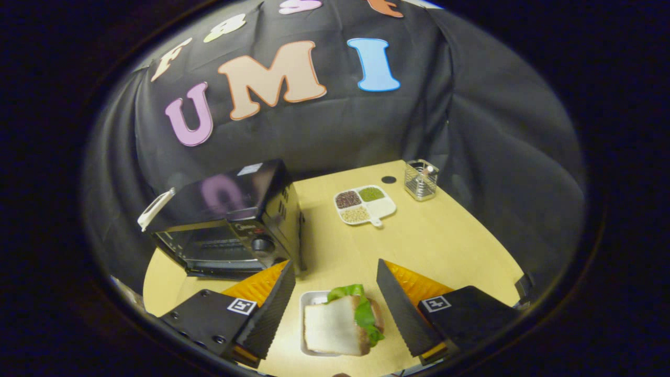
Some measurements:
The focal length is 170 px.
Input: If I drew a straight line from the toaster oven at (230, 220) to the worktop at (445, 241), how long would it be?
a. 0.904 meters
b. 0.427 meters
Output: b. 0.427 meters
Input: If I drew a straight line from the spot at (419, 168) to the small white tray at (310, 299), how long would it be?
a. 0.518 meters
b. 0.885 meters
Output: a. 0.518 meters
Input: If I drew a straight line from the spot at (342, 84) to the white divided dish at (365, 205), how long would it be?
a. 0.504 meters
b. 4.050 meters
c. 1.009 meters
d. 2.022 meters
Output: a. 0.504 meters
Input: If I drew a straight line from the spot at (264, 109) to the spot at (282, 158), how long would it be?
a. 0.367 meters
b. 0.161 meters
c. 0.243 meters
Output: c. 0.243 meters
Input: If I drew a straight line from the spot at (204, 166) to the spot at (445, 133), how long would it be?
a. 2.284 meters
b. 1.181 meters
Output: b. 1.181 meters
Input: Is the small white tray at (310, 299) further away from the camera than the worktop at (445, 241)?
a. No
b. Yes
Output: a. No
